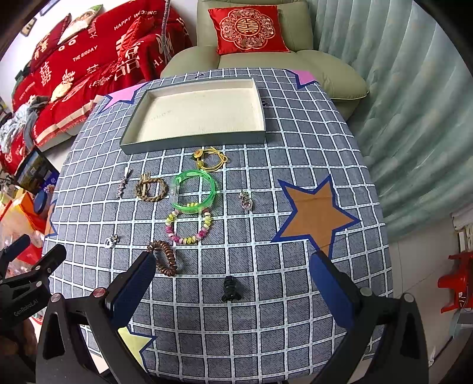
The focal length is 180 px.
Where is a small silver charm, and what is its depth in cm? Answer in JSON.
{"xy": [247, 203], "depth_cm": 28.0}
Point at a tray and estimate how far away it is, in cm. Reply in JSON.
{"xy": [199, 112], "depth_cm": 36.6}
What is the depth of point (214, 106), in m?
0.373
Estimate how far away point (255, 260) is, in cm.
24.5
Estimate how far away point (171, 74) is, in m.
0.591
